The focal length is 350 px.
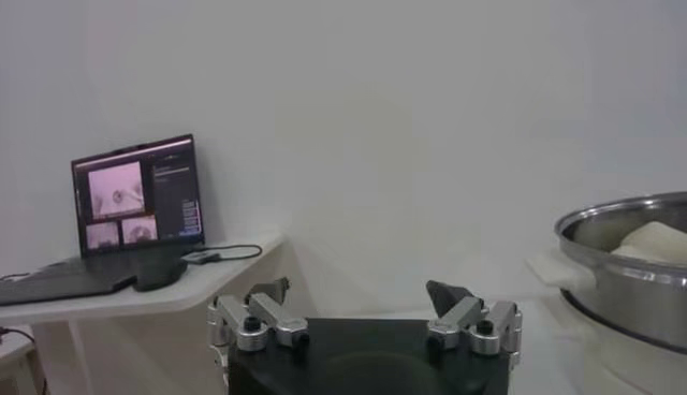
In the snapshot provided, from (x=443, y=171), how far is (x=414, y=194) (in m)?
0.07

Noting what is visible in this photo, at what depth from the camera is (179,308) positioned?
1.566 ft

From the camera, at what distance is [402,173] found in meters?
0.72

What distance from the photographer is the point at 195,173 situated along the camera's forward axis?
782 millimetres

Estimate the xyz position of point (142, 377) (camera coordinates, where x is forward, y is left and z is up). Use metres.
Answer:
(0.935, 0.543, -0.476)

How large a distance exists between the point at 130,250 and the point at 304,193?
1.430ft

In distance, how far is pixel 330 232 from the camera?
2.531 ft

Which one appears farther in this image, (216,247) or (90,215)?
(90,215)

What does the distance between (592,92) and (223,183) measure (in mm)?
764

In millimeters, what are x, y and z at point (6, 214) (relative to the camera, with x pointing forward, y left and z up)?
(949, 918, -41)

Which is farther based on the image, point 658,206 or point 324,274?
point 324,274

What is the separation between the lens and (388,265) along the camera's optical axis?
754 mm

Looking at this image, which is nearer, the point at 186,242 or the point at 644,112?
the point at 644,112

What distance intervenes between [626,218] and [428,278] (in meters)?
0.37

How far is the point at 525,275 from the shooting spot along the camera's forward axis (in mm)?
699

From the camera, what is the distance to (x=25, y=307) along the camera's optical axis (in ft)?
1.86

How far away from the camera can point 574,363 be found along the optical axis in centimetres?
50.4
